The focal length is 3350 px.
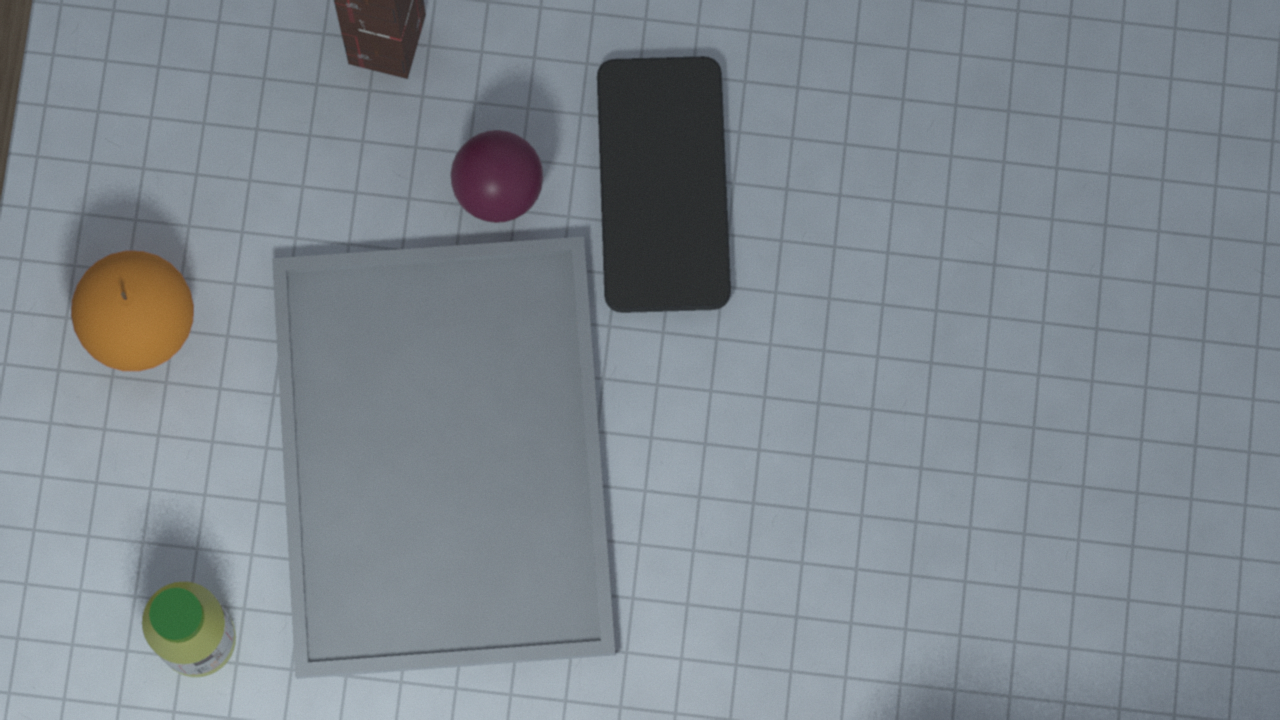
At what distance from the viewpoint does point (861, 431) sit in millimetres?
2041

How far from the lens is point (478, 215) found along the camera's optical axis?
2.032 meters

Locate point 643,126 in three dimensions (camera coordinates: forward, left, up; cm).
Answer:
(207.1, -0.2, 14.5)

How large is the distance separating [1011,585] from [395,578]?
0.372 meters

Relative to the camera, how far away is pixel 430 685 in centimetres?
200.4

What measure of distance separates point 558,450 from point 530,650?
12.4 centimetres

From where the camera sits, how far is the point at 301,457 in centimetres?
202.9

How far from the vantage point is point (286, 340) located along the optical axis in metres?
2.036

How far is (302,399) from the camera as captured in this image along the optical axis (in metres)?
2.036

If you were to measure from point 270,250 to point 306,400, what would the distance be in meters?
0.098

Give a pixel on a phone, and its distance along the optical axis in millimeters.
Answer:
(663, 184), 2063 millimeters

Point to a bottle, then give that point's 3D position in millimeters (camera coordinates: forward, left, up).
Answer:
(189, 629), at (1900, 256, -153)

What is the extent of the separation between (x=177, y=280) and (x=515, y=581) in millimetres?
271

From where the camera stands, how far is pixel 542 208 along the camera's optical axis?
6.783 ft

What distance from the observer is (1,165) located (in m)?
3.022

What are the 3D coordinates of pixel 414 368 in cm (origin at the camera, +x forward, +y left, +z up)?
(204.2, 13.8, -0.5)
